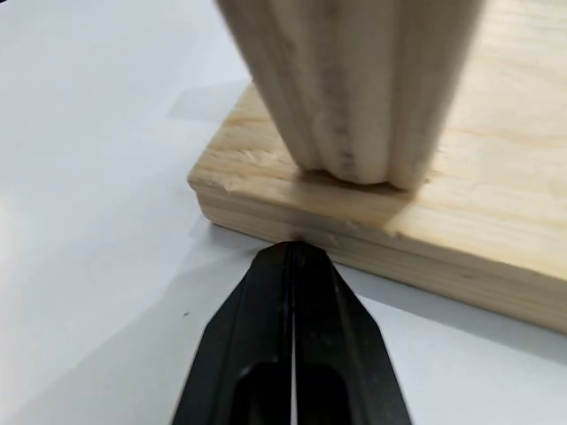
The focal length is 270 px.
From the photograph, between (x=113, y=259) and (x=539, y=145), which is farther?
(x=113, y=259)

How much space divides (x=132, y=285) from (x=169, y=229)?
0.025m

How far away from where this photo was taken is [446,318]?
83mm

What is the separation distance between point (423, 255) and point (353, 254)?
2.0 cm

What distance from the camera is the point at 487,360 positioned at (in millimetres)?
75

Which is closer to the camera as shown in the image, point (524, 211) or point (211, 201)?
point (524, 211)

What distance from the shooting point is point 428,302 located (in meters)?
0.085

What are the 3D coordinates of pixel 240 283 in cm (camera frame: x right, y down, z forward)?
(-1.3, 1.4, 7.4)

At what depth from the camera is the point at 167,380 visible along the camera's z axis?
82 millimetres

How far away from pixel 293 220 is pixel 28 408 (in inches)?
4.08

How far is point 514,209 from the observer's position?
6.6cm

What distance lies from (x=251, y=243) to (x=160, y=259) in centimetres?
3.5

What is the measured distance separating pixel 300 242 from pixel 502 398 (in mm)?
69

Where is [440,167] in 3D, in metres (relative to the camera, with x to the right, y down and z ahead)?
(0.042, -0.018, 0.075)

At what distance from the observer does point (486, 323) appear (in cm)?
8.1

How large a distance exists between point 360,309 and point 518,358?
0.051 meters

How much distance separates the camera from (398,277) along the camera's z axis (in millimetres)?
86

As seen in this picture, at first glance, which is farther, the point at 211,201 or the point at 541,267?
the point at 211,201

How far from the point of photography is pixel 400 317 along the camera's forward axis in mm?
85

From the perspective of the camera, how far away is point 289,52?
4.7cm

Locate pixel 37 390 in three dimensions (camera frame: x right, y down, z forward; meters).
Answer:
(-0.082, 0.051, 0.085)
